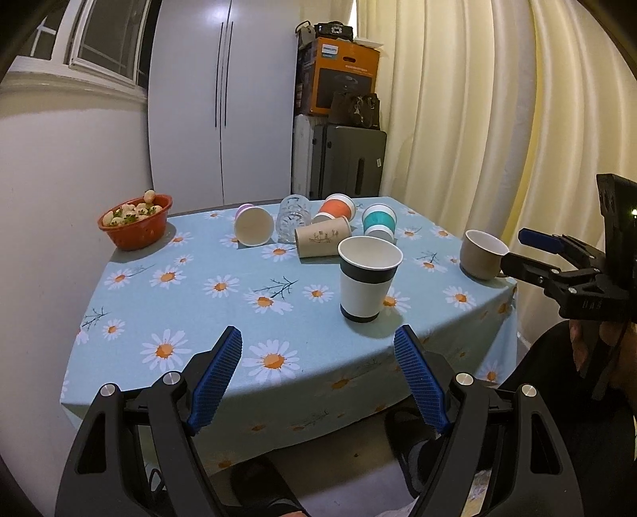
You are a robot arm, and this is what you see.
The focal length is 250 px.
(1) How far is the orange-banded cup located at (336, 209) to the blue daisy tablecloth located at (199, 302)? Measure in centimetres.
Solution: Close to 31.3 cm.
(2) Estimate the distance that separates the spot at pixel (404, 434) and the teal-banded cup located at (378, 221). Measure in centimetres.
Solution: Just about 50.9 cm.
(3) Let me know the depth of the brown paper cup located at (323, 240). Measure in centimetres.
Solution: Roughly 39.8 cm from the viewpoint.
